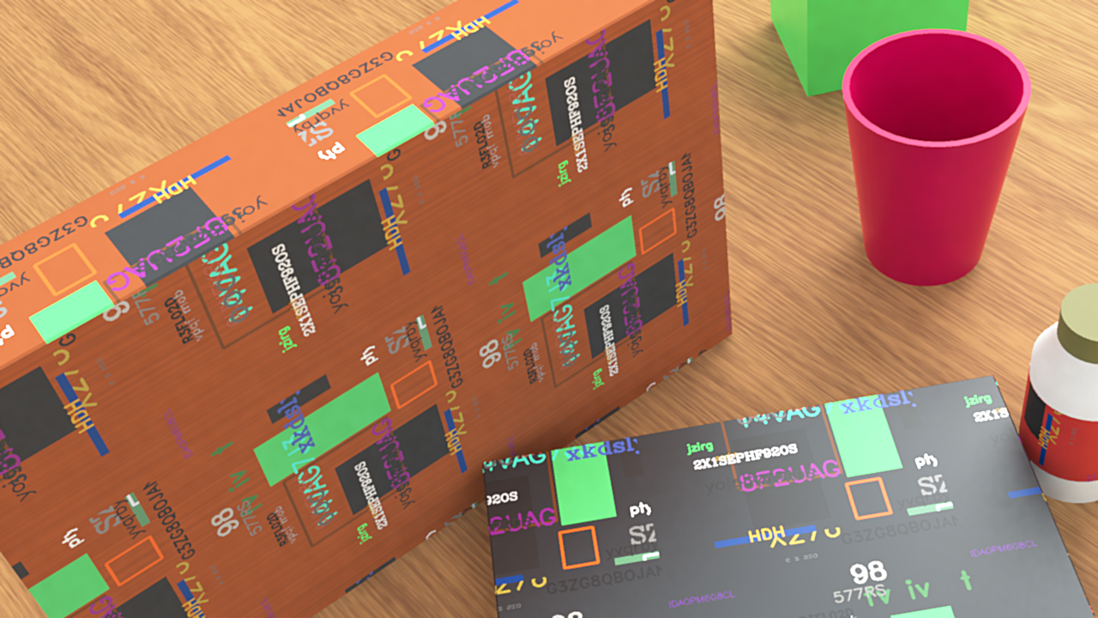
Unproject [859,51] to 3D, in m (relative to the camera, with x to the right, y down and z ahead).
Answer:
(0.165, -0.137, 0.782)

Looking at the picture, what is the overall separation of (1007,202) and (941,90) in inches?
3.06

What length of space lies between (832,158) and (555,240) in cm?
24.4

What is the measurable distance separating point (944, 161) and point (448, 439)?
0.241 meters

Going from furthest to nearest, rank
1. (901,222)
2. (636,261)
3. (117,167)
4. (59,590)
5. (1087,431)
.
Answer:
(117,167) → (901,222) → (636,261) → (1087,431) → (59,590)

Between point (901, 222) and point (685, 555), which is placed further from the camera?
point (901, 222)

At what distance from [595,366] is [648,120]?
12.3 cm

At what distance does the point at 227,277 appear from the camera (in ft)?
1.597

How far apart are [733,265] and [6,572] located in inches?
14.44

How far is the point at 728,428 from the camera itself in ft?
2.044

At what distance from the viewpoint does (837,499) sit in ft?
1.944

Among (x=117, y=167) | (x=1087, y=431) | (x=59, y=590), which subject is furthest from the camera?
(x=117, y=167)

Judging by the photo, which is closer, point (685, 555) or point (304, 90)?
point (304, 90)

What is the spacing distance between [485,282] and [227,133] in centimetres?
11.4

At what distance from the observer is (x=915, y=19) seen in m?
0.773

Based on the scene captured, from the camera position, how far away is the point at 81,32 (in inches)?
36.78

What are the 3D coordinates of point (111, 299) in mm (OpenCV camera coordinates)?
(-139, -3, 466)

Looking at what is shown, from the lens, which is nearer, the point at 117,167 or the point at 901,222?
the point at 901,222

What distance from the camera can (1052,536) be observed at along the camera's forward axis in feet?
1.865

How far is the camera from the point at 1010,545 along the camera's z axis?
56.8 centimetres

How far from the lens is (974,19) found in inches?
32.58

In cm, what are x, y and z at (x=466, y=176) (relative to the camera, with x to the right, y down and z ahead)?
(-3.0, -4.7, 52.8)

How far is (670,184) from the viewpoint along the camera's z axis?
60.1 cm
